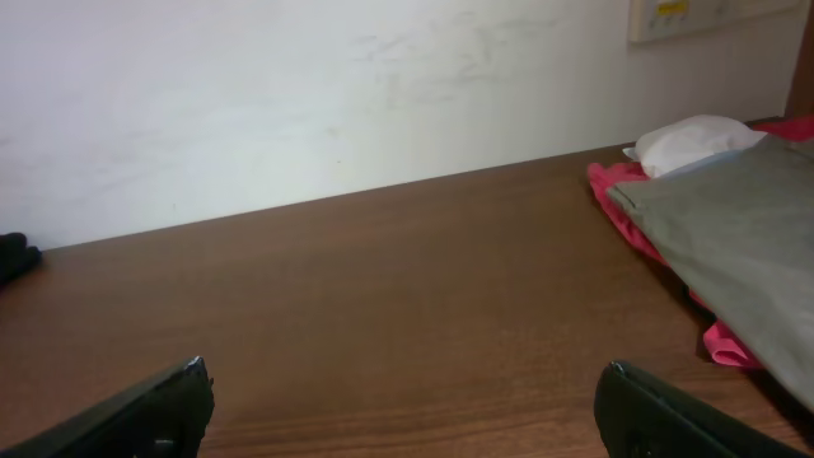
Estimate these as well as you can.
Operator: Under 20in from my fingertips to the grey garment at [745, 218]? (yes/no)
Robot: yes
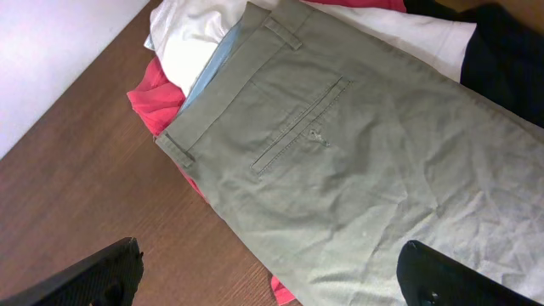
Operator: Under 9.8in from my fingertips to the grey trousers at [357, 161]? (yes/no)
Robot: yes
